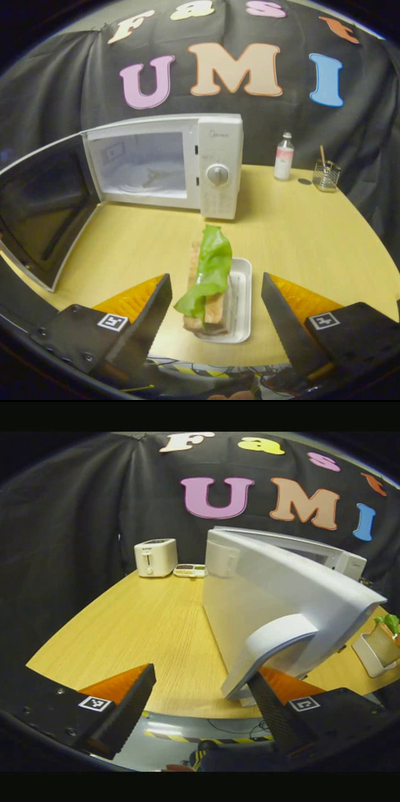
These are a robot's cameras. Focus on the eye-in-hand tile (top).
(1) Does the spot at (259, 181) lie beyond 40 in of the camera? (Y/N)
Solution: N.
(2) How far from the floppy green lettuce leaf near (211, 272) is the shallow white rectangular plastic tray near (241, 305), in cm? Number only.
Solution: 14.0
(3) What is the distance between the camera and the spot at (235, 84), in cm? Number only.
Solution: 54.8
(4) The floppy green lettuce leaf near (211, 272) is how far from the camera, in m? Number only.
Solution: 0.155
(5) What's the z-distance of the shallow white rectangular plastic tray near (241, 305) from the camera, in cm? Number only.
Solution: 22.5
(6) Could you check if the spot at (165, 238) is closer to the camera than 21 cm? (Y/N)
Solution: N.
